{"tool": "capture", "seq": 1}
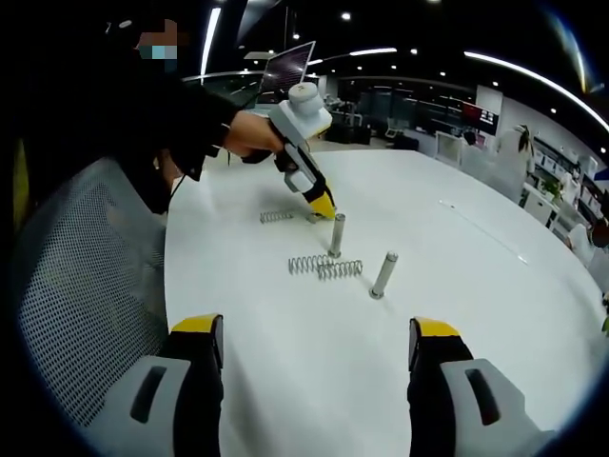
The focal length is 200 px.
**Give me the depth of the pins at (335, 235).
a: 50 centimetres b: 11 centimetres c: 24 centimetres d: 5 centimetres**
c

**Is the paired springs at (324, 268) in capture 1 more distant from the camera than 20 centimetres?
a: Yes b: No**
a

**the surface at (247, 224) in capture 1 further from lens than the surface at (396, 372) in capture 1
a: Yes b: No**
a

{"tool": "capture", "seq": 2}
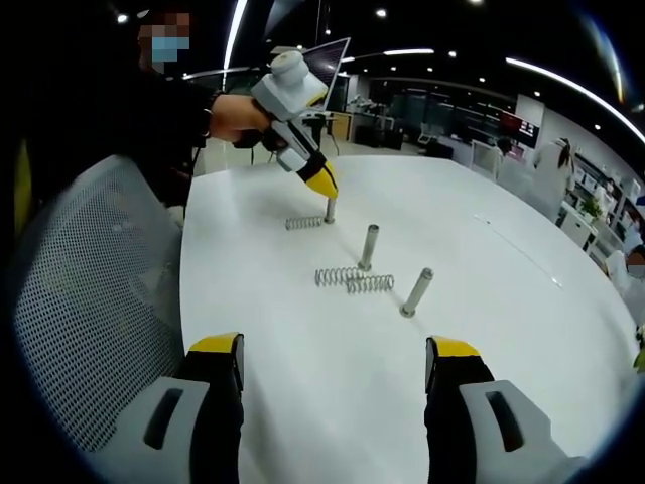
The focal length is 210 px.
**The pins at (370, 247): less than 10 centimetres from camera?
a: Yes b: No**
b

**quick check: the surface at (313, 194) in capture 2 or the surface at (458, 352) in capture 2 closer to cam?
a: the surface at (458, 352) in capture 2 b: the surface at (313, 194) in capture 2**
a

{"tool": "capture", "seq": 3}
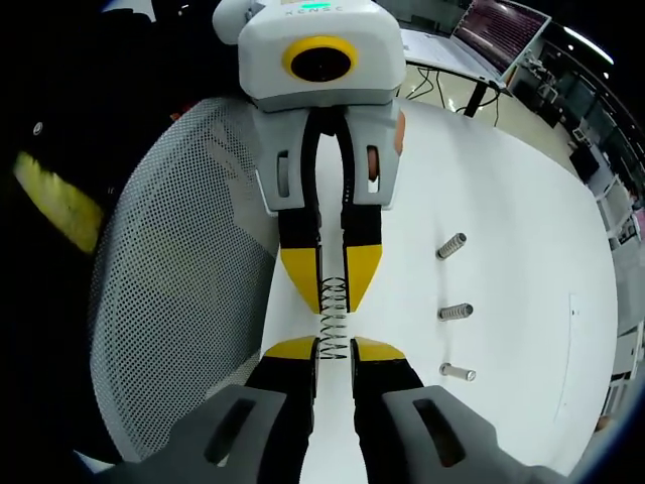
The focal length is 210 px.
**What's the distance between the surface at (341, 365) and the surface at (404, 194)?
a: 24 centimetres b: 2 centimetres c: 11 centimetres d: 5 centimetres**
a

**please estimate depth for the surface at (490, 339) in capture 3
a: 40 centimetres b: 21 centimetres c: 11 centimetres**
b

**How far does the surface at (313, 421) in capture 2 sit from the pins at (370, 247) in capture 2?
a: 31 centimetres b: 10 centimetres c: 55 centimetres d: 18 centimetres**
d

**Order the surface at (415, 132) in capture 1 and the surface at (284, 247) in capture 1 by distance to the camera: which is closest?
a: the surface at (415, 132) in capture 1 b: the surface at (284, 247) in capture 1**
b

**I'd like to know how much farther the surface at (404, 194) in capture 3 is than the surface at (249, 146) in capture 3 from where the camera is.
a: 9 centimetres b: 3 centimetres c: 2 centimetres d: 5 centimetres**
d

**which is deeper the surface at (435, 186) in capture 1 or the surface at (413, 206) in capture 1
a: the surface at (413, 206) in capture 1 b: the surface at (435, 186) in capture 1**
b

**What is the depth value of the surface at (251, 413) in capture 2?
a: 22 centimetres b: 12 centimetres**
b

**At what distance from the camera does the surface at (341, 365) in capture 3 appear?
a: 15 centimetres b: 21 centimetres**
b

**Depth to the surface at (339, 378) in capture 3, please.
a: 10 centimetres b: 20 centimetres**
b

